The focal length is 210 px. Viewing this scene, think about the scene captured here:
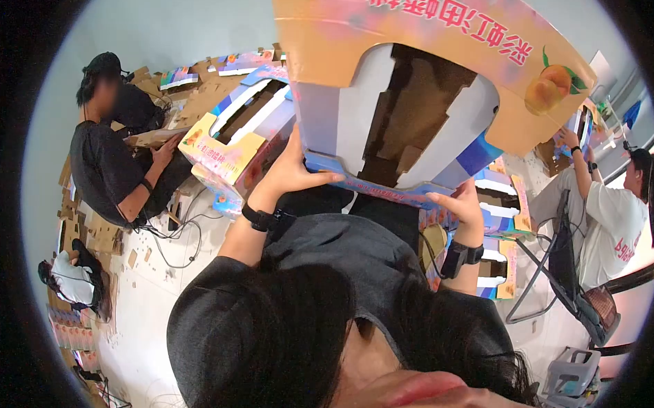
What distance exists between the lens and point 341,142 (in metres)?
0.269

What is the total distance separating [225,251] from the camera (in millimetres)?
348

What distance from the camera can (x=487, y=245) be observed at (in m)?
0.636

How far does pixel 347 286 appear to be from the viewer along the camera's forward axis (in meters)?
0.258

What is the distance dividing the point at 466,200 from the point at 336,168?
225 mm

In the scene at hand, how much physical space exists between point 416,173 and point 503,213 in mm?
592

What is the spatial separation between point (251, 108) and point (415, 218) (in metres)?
0.583

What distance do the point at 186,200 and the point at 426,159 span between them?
1.183 m

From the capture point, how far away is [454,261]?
1.002ft

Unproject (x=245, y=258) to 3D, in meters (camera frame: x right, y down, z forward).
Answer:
(-0.146, 0.097, 0.350)

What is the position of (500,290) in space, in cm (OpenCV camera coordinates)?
(65.8, 34.3, 55.8)

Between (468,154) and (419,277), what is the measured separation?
0.310 m

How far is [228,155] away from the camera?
0.438 meters

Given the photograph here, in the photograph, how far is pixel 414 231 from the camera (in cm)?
46.5

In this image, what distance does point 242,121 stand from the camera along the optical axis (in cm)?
56.9

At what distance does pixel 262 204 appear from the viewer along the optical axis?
0.351 metres

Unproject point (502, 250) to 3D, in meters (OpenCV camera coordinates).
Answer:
(0.696, 0.191, 0.617)
